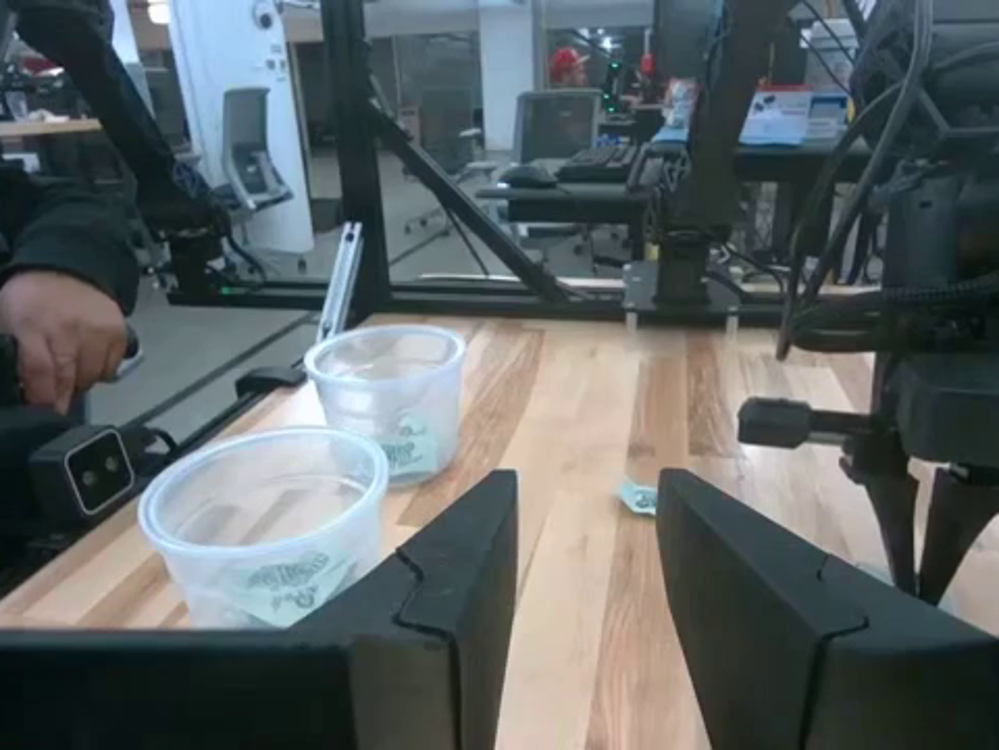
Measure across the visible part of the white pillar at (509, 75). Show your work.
Physical size ≈ 31.0 cm
Opposite edges: (481, 75), (535, 75)
Size in the image = 535 − 481 = 54 px
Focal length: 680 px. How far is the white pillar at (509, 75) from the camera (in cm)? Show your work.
Distance = focal length × physical size / size in the image = 680 × 31.0 / 54 = 390.4 cm
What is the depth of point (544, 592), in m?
0.356
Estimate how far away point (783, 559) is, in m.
0.072
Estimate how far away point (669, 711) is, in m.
0.286
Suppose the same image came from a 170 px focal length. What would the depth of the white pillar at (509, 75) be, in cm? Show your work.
Distance = focal length × physical size / size in the image = 170 × 31.0 / 54 = 97.6 cm
